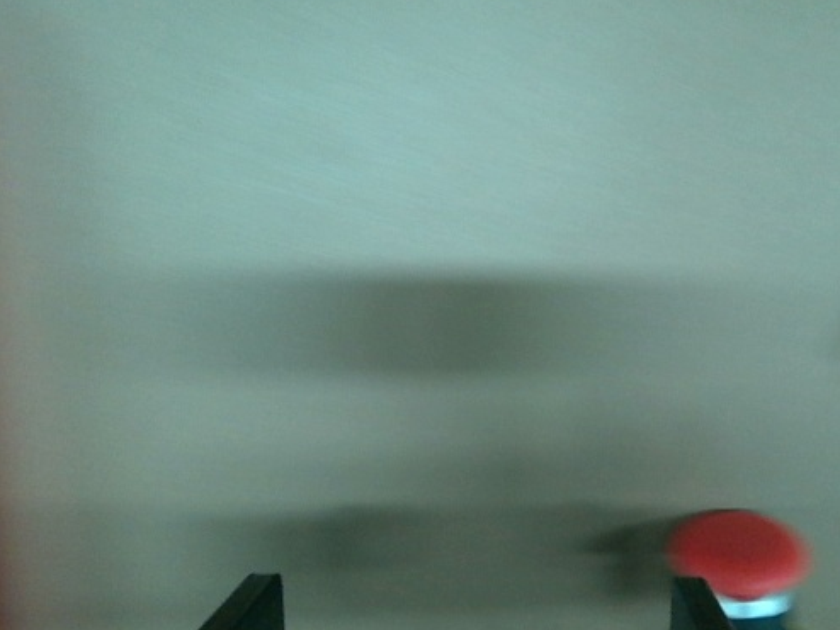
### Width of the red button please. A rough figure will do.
Around 30 millimeters

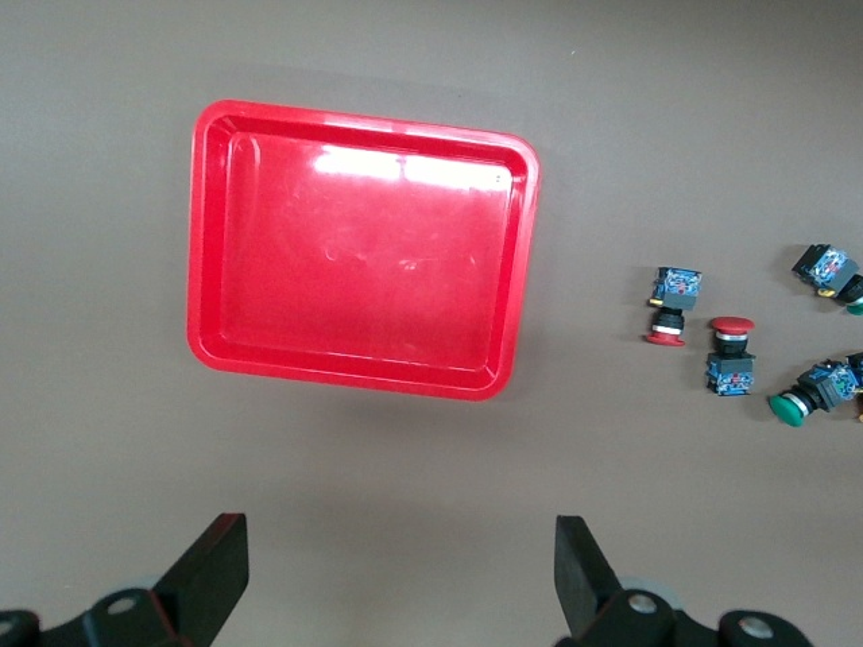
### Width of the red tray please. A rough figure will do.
Around 326 millimeters

